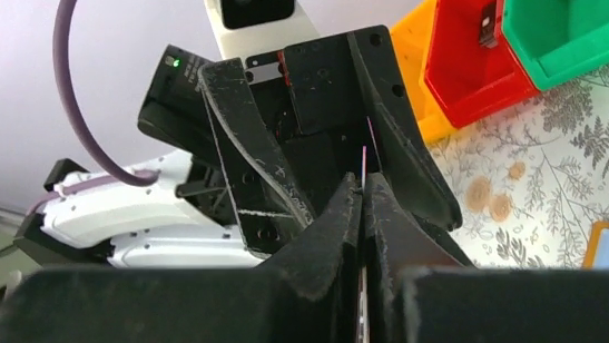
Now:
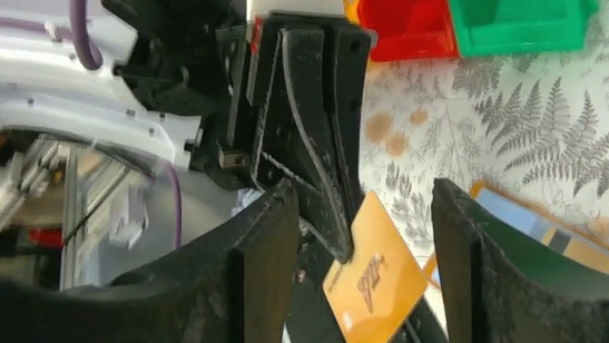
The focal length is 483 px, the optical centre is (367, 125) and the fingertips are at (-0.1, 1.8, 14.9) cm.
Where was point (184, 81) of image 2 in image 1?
[227, 184]
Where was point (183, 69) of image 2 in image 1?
[223, 172]
